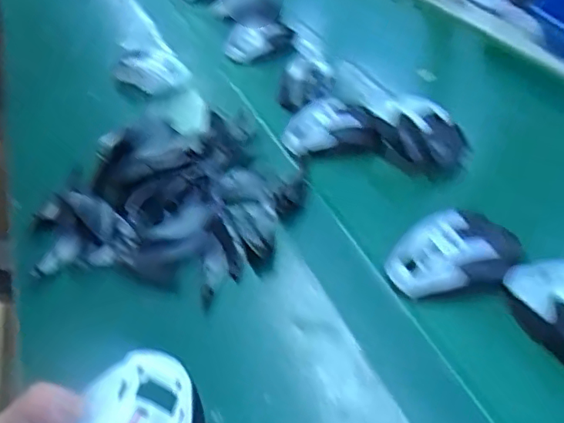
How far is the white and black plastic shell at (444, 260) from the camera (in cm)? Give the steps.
Edges: (383, 270), (521, 244)
True span ≈ 11.8 cm
Span in pixels = √((521 − 383)² + (270 − 244)²) = 140 px
Focal length ≈ 570 px
Depth = focal length × true span ÷ span in pixels = 570 × 11.8 ÷ 140 = 48.0 cm
